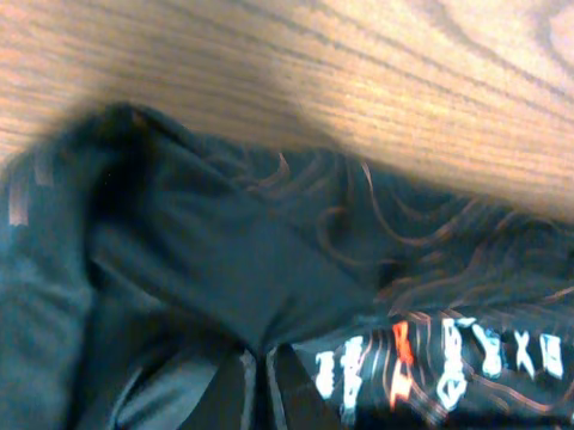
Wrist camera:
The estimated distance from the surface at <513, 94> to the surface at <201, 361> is 22.2 centimeters.
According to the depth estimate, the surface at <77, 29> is 14.8 centimeters from the camera.
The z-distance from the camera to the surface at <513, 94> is 22.9 centimeters.
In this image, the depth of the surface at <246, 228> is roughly 17.4 centimeters.
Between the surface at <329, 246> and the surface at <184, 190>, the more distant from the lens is the surface at <329, 246>.
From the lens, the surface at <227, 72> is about 17.1 centimeters away.
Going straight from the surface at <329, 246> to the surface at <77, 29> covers 14.3 centimeters.
